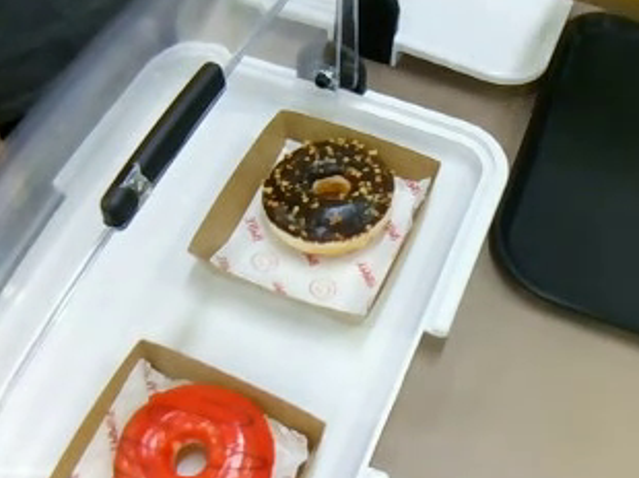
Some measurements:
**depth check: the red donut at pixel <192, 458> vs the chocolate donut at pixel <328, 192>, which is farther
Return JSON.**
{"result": "chocolate donut"}

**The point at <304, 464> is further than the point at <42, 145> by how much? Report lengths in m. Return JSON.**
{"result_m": 0.083}

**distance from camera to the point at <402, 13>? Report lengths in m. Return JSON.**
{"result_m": 0.671}

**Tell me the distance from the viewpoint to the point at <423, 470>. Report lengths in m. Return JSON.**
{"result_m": 0.438}

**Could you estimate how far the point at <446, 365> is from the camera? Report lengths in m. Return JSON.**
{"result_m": 0.477}

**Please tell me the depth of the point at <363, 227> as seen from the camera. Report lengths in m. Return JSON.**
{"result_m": 0.503}

